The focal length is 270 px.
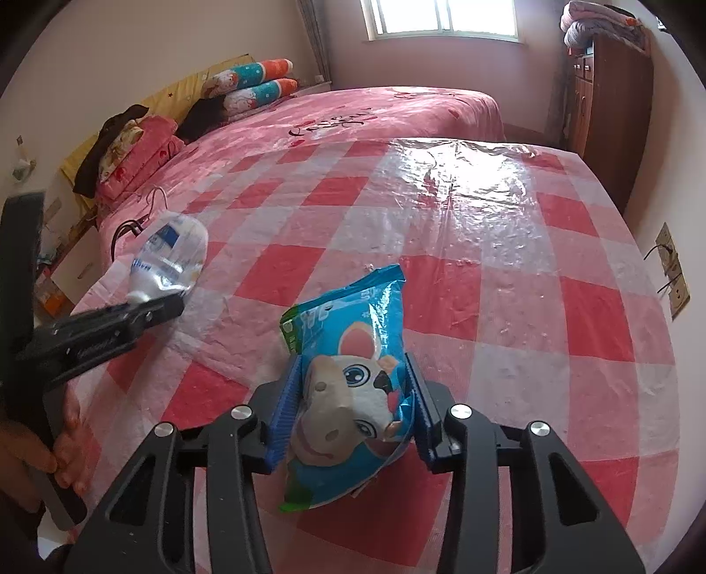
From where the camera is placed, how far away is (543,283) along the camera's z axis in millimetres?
142

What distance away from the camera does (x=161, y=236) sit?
0.19 metres

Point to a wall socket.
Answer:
[670,264]

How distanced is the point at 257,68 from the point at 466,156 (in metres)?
2.09

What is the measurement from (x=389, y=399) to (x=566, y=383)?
0.315ft

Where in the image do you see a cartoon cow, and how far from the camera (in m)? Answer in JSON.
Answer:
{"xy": [353, 375], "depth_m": 0.095}

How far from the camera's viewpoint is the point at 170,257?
0.610ft

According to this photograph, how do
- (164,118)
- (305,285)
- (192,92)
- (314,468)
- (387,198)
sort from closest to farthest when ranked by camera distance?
(314,468) → (305,285) → (387,198) → (164,118) → (192,92)

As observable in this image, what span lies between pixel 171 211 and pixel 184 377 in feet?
1.03

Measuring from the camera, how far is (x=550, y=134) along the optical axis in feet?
4.83

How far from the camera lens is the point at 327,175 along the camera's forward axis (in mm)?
289

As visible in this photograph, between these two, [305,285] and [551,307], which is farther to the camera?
[305,285]

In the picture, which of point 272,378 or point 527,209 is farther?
point 527,209

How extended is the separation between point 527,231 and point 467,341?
0.363ft

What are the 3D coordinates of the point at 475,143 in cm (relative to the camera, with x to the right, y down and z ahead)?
(15.4, -19.2, 28.7)

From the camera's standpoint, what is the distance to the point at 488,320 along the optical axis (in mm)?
136

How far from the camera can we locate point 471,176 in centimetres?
23.4

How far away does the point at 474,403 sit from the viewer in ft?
0.36

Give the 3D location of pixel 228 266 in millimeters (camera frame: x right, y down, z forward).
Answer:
(-110, -23, 216)
